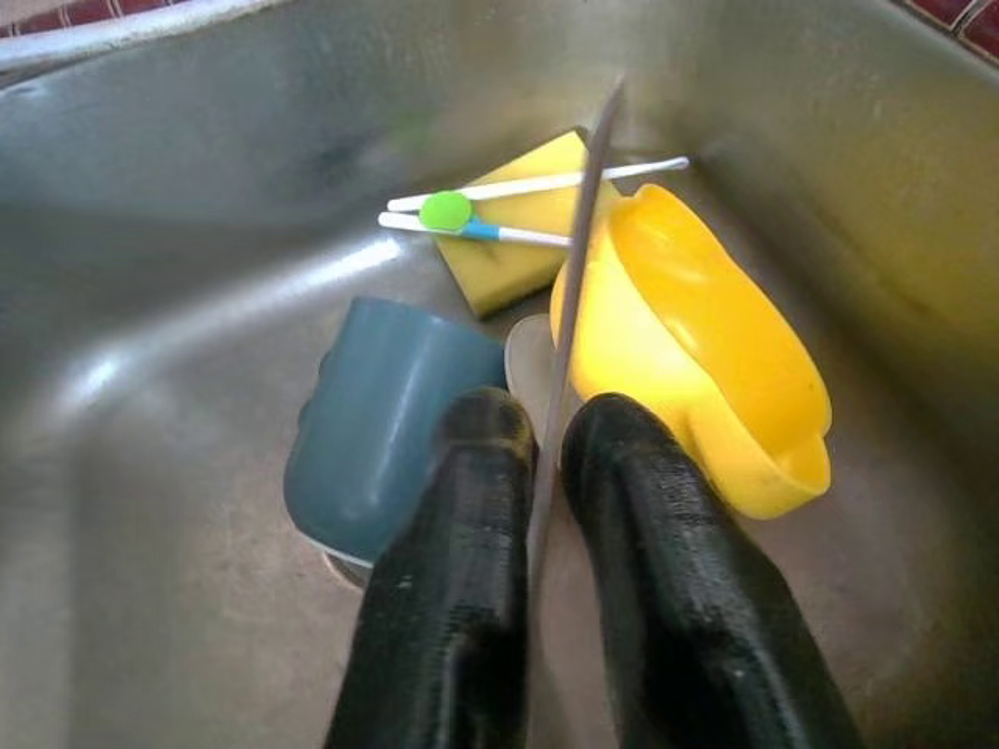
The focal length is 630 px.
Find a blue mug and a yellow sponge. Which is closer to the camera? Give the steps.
Blue mug: at (397, 365), depth ≈ 24.3 cm
Yellow sponge: at (497, 273), depth ≈ 30.9 cm
Depths: 24.3 < 30.9
Closer: blue mug
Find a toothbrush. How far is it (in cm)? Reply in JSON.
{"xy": [556, 180], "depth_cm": 31.2}
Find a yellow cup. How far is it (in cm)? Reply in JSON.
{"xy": [664, 358], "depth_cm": 17.9}
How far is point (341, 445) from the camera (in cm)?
23.8
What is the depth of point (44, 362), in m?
0.30
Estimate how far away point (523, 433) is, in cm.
8.8
